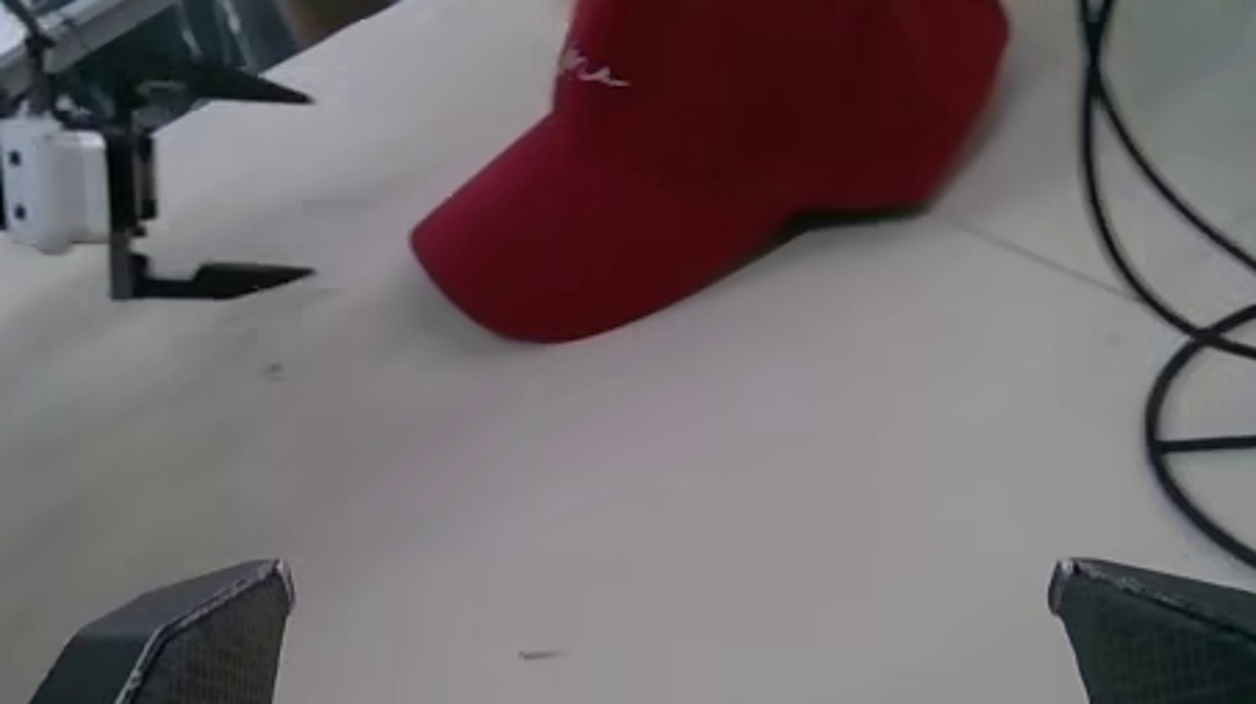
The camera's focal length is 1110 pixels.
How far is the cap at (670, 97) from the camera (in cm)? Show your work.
True size: about 14.2 cm
Opposite edges: (568, 31), (852, 215)
Apparent size = sqrt((852 - 568)^2 + (215 - 31)^2) = 338 px
Distance from the camera = focal length * true size / apparent size = 1110 * 14.2 / 338 = 46.6 cm
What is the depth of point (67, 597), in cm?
43.0
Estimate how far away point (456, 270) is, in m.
0.47
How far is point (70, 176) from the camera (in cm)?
46.1
